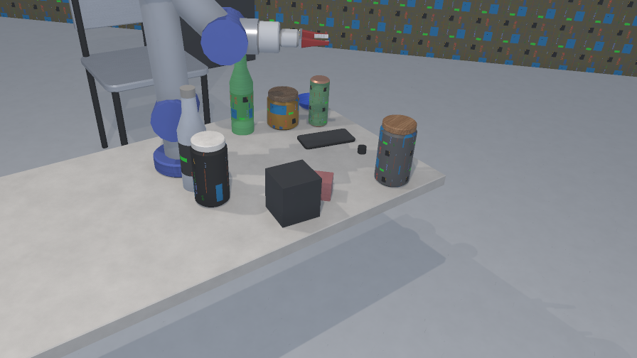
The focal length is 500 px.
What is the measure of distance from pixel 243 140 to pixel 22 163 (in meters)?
1.535

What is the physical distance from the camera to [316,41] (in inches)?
40.84

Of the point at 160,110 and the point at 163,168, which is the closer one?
the point at 160,110

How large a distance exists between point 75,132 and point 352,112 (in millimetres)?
1500

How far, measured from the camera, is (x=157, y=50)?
1.006 m

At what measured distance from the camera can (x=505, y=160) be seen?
8.333 feet

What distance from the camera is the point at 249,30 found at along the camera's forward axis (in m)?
1.029

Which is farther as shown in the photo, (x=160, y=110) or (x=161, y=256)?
(x=160, y=110)

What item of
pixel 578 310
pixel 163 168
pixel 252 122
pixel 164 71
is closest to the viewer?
pixel 164 71

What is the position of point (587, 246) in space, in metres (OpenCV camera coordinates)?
(1.067, 0.266, 1.988)

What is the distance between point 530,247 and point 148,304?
159.4cm

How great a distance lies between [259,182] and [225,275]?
298 mm

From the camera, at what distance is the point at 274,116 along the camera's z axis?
1.341 meters

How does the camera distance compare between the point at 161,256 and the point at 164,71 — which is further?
the point at 164,71

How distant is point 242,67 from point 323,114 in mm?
259

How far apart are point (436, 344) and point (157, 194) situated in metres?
0.973

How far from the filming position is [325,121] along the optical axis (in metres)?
1.388

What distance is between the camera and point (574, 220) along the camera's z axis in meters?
2.130

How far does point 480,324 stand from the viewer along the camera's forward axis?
162.0 centimetres

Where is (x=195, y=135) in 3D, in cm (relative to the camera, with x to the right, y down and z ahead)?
(-24.6, -8.8, 100.6)

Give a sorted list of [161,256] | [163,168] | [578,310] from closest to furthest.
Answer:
[161,256] < [163,168] < [578,310]

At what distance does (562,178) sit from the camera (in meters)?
2.419

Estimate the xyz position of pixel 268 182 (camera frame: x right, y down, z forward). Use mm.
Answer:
(-101, 8, 1014)
